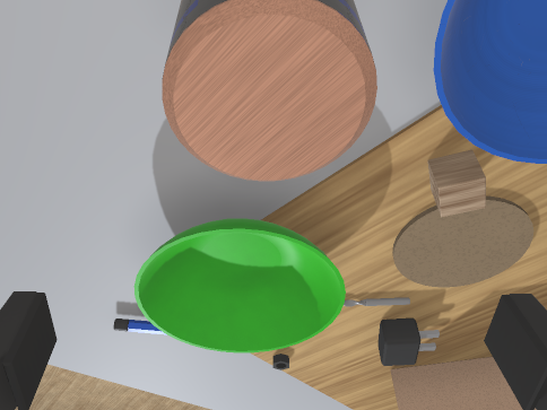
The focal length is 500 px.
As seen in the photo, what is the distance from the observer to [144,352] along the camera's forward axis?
49.1cm

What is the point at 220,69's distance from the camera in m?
0.143

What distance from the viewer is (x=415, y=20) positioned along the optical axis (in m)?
0.263

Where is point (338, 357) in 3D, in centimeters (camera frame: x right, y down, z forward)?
(6.3, 15.2, 49.7)

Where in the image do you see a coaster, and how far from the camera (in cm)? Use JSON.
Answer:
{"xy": [462, 244], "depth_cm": 37.6}

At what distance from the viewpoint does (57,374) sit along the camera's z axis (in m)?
2.369

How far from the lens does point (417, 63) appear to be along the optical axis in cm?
28.0

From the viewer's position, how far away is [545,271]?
0.407 metres

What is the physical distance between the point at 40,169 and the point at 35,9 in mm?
111

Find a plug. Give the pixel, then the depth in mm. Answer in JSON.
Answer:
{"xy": [402, 341], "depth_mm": 432}

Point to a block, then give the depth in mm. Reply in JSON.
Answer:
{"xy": [457, 183], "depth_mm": 303}

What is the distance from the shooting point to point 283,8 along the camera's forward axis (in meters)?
0.133

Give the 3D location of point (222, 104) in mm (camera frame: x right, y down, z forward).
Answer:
(-16, -30, 151)

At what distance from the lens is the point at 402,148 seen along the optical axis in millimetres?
317

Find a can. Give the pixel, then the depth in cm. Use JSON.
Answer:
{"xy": [268, 61], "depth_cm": 14.2}
